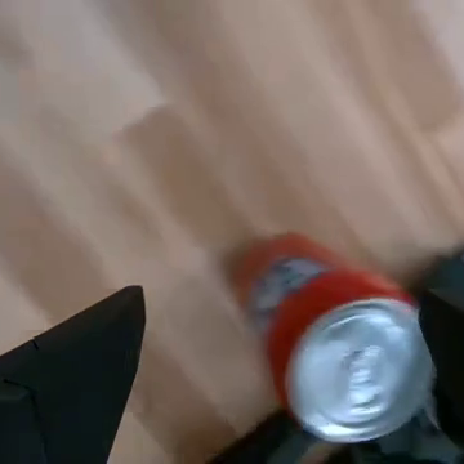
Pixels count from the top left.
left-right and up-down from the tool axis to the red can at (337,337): Right: 0.018 meters and down: 0.028 meters.
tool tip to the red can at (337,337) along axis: 0.026 meters.
